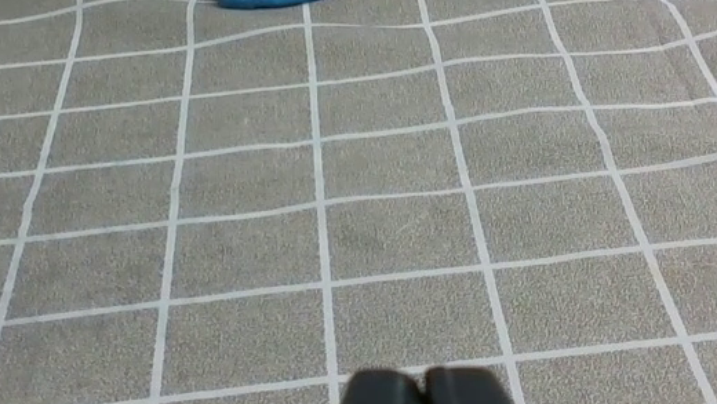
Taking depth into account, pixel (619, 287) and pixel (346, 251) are 8.3 cm apart.
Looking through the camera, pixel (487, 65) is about 46.9 cm away.
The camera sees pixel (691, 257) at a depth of 37.0 cm.
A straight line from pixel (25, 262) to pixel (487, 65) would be 18.4 cm long.
